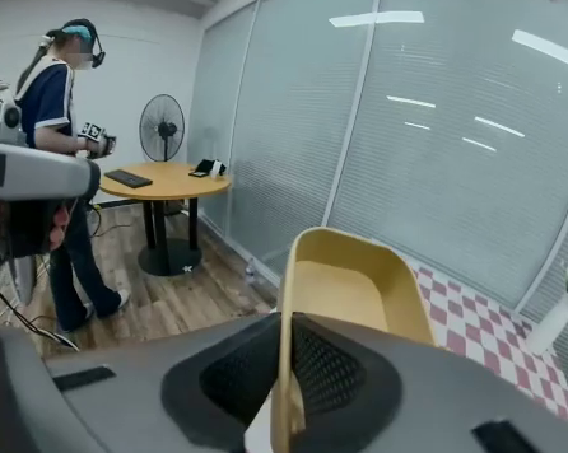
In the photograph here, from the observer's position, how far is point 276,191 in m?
1.340

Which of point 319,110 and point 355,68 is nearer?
point 355,68

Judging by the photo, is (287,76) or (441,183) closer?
(441,183)

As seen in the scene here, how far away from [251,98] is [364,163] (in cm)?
105.3

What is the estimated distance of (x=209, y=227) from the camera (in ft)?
7.181

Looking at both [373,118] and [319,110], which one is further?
[319,110]

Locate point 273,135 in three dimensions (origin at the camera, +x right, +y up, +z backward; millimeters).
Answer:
(-78, 633, -1254)

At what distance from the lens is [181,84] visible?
1.877 metres

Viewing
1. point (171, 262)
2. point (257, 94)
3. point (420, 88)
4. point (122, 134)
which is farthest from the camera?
point (122, 134)

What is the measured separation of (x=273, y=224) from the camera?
1.432 meters

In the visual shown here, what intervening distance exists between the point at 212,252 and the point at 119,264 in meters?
0.826

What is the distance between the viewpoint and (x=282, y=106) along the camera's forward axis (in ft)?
3.764

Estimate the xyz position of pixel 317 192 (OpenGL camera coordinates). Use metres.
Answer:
(0.199, 0.199, -1.108)

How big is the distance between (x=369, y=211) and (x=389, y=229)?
13.1 centimetres

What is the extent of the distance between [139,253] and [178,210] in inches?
39.46

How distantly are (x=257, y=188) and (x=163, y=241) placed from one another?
2.654 feet

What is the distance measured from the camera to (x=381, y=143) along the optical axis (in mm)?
800

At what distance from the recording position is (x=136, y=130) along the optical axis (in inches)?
71.67

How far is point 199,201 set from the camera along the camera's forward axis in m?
2.305

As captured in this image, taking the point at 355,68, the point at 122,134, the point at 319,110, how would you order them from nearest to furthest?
the point at 355,68, the point at 319,110, the point at 122,134

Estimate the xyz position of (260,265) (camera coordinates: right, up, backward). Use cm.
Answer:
(-20.4, -33.7, -163.9)

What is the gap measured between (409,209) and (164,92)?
273.7 cm

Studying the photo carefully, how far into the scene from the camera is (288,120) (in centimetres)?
114.1
